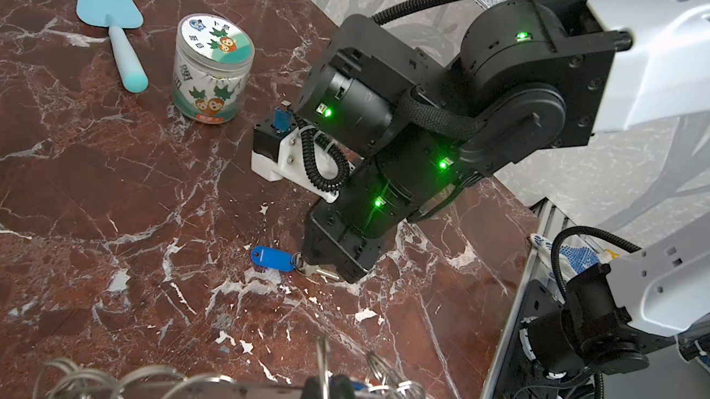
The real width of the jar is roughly 3.1 inches.
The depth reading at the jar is 15.7 inches.
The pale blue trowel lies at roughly 18.3 inches from the camera.
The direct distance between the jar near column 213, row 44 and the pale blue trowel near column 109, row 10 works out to 7.1 inches.
